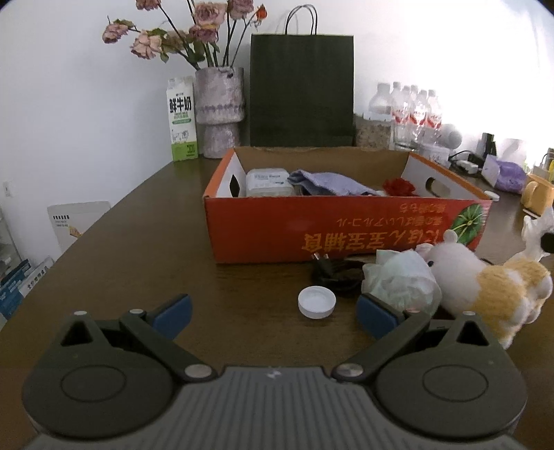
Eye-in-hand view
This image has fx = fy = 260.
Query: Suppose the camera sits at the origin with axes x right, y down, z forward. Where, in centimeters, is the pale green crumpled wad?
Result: 8.2, 3.2, 15.4
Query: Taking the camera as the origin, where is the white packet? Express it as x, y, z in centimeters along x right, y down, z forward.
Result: -0.8, -6.5, 33.8
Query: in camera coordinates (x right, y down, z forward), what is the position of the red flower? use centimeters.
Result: 19.4, -6.9, 36.8
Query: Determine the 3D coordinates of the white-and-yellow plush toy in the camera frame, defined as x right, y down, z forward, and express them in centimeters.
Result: 14.8, 3.5, 13.5
